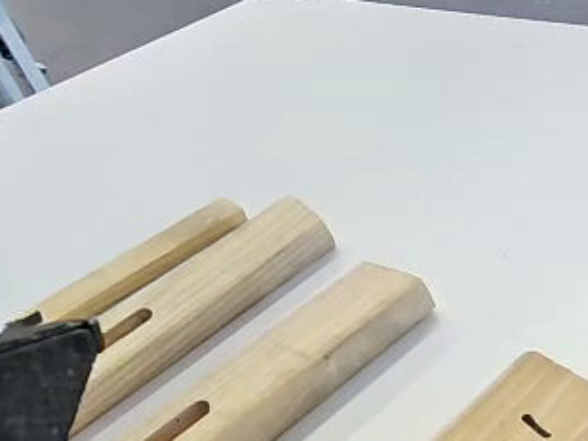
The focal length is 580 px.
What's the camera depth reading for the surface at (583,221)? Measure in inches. 10.4 in
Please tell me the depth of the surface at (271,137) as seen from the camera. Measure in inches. 17.4 in
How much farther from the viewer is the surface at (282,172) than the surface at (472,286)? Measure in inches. 5.6 in
